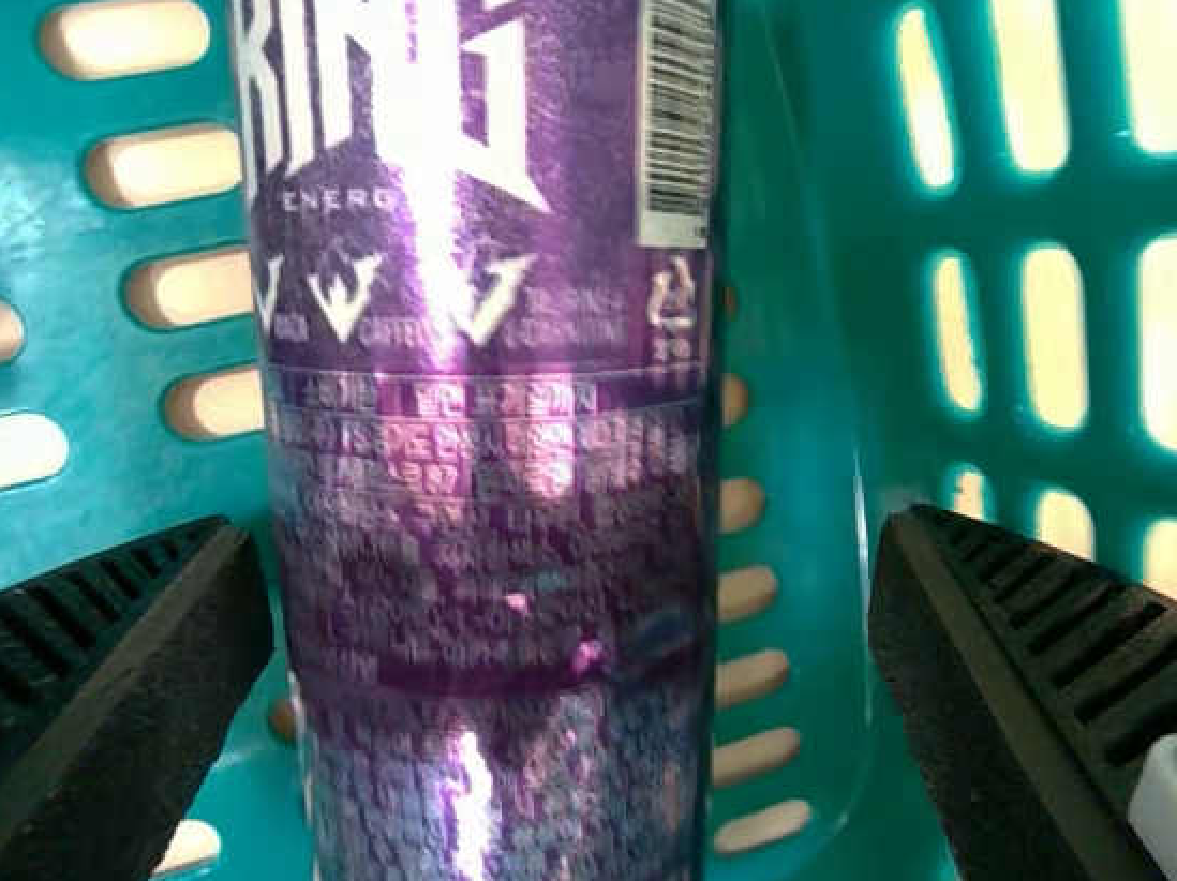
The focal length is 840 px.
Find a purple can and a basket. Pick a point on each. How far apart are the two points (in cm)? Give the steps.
Purple can: pixel (483, 138), depth: about 7.5 cm
Basket: pixel (1021, 262), depth: about 11.3 cm
Gap in the image plane: about 6.6 cm
Depth gap = 11.3 - 7.5 = 3.8 cm
Distance = sqrt(gap in the image plane^2 + depth gap^2) = sqrt(6.6^2 + 3.8^2) = 7.6 cm
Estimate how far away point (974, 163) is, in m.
0.114
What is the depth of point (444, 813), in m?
0.087
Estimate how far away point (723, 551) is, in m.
0.156
